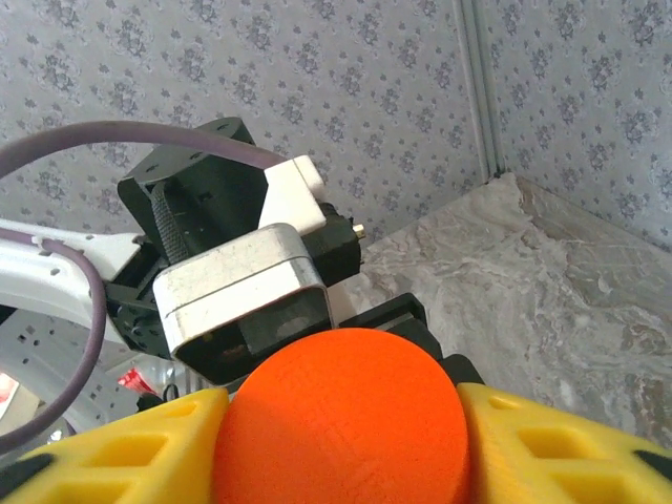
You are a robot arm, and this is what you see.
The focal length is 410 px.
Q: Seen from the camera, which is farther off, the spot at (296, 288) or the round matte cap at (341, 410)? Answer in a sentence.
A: Between the spot at (296, 288) and the round matte cap at (341, 410), the more distant from the lens is the spot at (296, 288).
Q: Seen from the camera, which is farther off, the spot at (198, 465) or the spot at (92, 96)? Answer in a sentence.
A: Between the spot at (198, 465) and the spot at (92, 96), the more distant from the lens is the spot at (92, 96).
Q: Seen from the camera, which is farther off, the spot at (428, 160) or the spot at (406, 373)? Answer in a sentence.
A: Between the spot at (428, 160) and the spot at (406, 373), the more distant from the lens is the spot at (428, 160).
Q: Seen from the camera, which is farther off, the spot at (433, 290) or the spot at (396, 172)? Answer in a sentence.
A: Between the spot at (433, 290) and the spot at (396, 172), the more distant from the lens is the spot at (396, 172).
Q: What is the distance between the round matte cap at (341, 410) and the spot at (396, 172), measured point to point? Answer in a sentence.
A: The distance from the round matte cap at (341, 410) to the spot at (396, 172) is 79.9 cm.
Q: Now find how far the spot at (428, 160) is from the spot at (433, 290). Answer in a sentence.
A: The distance separating the spot at (433, 290) and the spot at (428, 160) is roughly 31.1 cm.
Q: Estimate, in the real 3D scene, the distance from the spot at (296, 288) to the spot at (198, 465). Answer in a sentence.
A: Going straight from the spot at (296, 288) to the spot at (198, 465) covers 4.4 cm.
